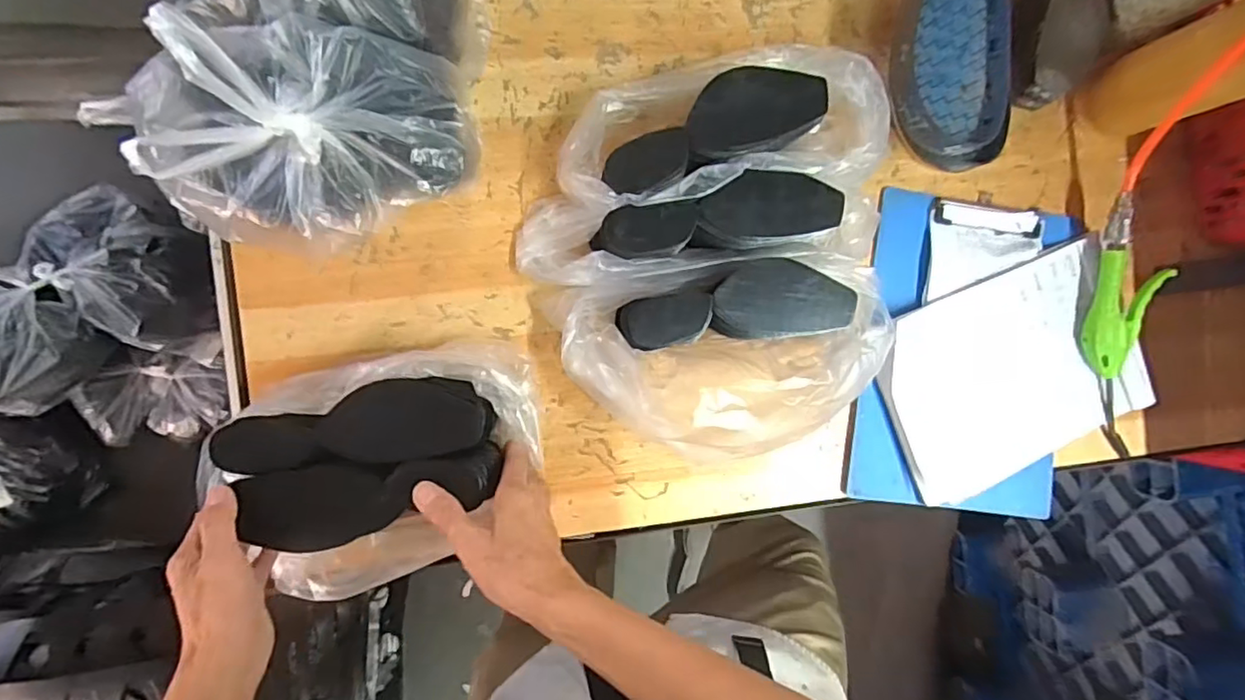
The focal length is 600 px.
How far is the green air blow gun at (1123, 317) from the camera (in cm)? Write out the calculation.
Opposite edges: (1131, 192), (1119, 455)
Physical span ~ 26.9 cm
Apparent span = sqrt((1131 - 1119)**2 + (455 - 192)**2) = 263 px
Depth = focal length * physical span / apparent span = 600 * 26.9 / 263 = 61.4 cm
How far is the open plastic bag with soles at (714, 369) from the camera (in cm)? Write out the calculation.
Opposite edges: (564, 372), (892, 319)
Physical span ~ 30.0 cm
Apparent span = sqrt((892 - 564)**2 + (372 - 319)**2) = 332 px
Depth = focal length * physical span / apparent span = 600 * 30.0 / 332 = 54.2 cm
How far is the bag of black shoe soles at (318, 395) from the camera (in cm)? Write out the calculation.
Opposite edges: (200, 500), (527, 358)
Physical span ~ 30.6 cm
Apparent span = sqrt((527 - 200)**2 + (500 - 358)**2) = 357 px
Depth = focal length * physical span / apparent span = 600 * 30.6 / 357 = 51.4 cm
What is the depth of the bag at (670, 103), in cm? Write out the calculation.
Opposite edges: (565, 137), (890, 115)
Physical span ~ 29.3 cm
Apparent span = sqrt((890 - 565)**2 + (137 - 115)**2) = 326 px
Depth = focal length * physical span / apparent span = 600 * 29.3 / 326 = 53.9 cm
